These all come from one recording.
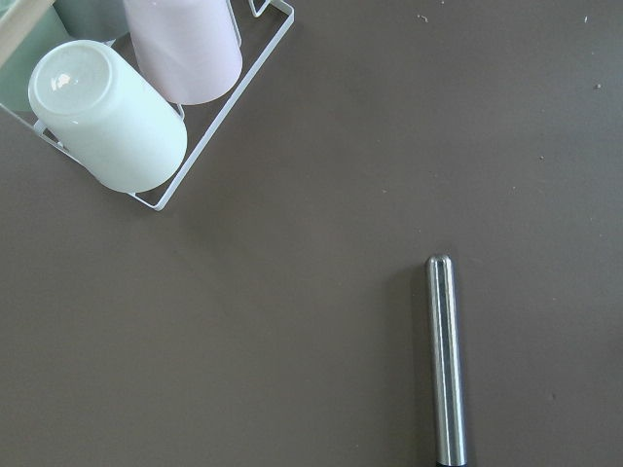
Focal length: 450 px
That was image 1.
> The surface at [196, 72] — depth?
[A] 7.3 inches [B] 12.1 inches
B
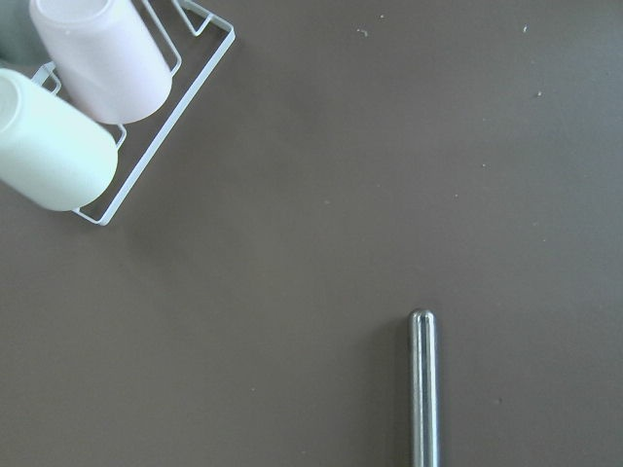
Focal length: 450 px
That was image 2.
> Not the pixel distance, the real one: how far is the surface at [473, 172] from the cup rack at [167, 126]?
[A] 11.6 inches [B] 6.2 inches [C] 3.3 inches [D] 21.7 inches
A
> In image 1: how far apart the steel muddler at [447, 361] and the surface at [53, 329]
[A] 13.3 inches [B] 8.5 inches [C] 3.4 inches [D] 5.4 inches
A
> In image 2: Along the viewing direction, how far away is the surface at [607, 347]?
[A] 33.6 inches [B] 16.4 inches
B
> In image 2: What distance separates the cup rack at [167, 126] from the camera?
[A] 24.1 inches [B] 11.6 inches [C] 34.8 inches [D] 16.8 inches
D
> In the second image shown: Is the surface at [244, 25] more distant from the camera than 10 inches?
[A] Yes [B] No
A
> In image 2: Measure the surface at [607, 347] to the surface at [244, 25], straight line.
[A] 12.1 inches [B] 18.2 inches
B
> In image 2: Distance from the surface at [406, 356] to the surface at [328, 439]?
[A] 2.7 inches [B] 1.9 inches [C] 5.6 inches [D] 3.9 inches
D
